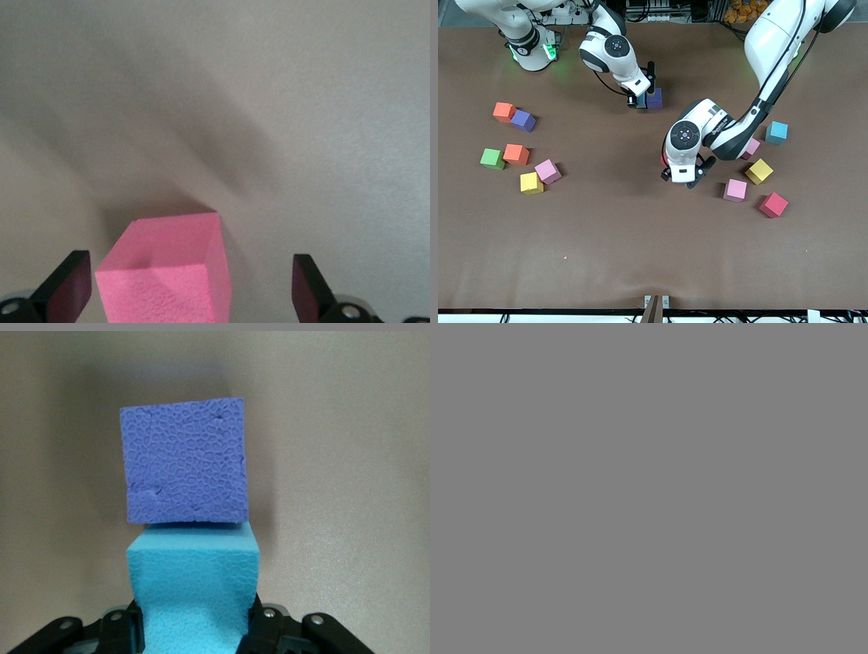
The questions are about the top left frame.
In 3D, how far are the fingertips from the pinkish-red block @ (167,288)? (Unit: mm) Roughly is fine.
20
